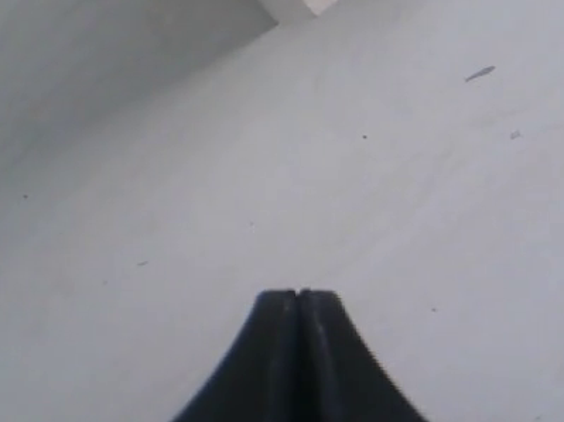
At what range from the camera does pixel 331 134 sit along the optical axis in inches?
11.56

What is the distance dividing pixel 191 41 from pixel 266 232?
0.281 ft

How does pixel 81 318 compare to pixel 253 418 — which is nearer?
pixel 253 418

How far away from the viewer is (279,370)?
3.57 inches

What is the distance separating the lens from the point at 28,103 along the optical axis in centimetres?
27.2

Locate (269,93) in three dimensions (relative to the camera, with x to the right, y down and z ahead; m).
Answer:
(-0.005, -0.049, 0.286)

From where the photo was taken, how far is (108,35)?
27.1cm

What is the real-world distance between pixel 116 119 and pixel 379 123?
10.9 centimetres

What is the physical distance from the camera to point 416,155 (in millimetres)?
301

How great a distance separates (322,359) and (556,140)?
0.825 feet

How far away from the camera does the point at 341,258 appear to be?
306mm

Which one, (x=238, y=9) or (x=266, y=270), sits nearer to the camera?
(x=238, y=9)

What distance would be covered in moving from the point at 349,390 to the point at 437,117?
9.05 inches

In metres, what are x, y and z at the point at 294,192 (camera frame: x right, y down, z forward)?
(0.005, -0.008, 0.296)

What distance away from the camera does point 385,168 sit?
0.985 feet

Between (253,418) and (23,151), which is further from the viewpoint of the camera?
(23,151)

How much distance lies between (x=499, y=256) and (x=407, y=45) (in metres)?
0.10

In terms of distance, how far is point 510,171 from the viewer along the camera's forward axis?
31.0 cm

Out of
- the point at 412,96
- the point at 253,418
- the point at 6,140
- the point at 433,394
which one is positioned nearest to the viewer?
the point at 253,418

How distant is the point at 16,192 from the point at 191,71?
0.276ft

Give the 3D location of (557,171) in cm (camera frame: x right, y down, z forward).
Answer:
(12.5, -1.8, 31.3)

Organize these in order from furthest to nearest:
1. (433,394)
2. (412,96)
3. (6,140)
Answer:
1. (433,394)
2. (412,96)
3. (6,140)

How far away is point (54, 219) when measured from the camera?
284mm
